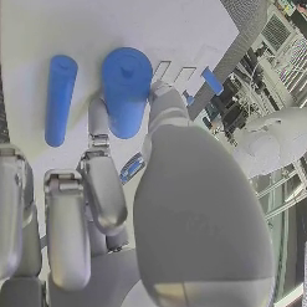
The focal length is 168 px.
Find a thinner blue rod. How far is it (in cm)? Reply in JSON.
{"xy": [61, 98], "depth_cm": 8.1}
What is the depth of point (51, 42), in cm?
7.1
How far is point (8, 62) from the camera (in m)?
0.061
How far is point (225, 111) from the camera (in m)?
1.619
